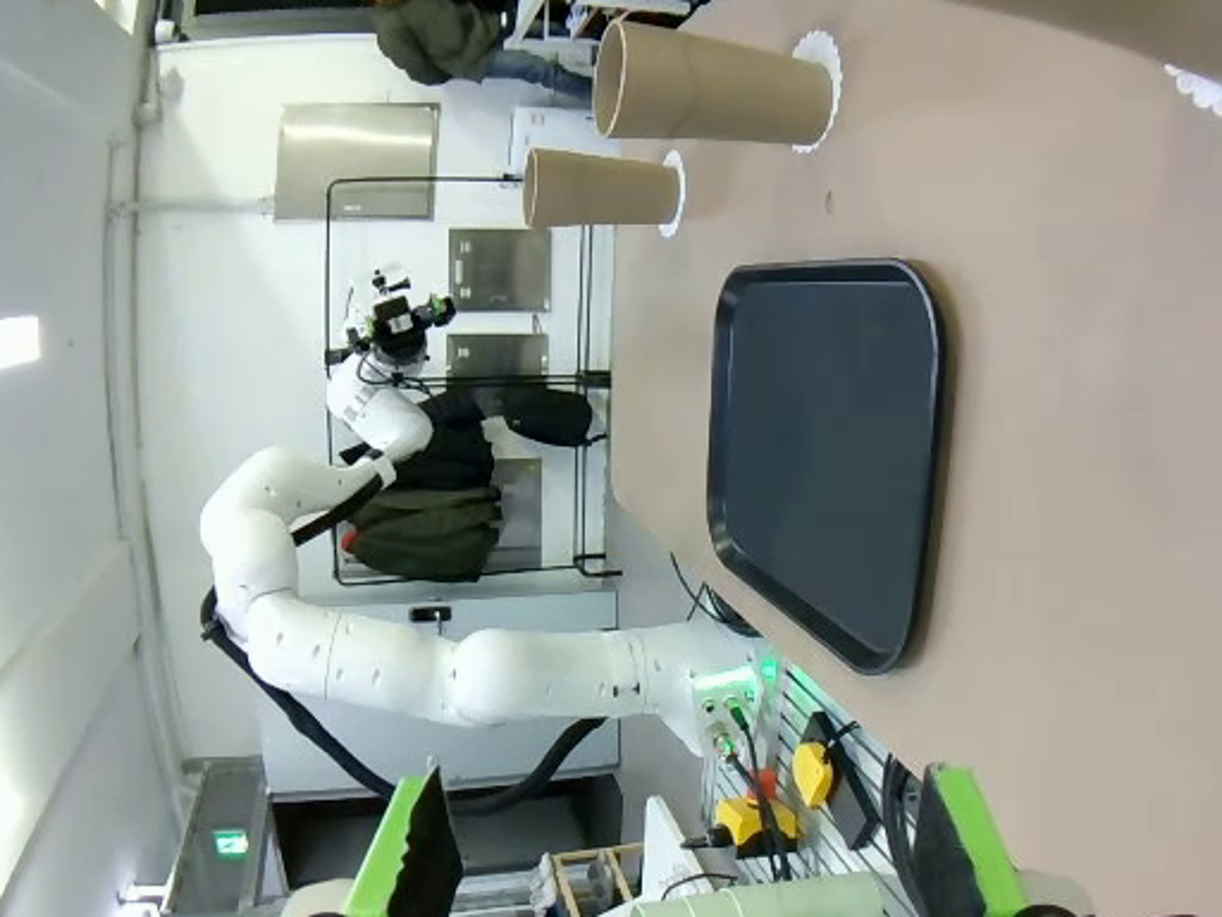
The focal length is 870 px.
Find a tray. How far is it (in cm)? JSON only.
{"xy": [831, 349], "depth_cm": 58.4}
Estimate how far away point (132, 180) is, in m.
3.37
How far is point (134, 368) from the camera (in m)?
3.68
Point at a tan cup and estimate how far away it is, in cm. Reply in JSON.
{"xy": [667, 84], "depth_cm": 50.4}
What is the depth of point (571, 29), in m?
2.99
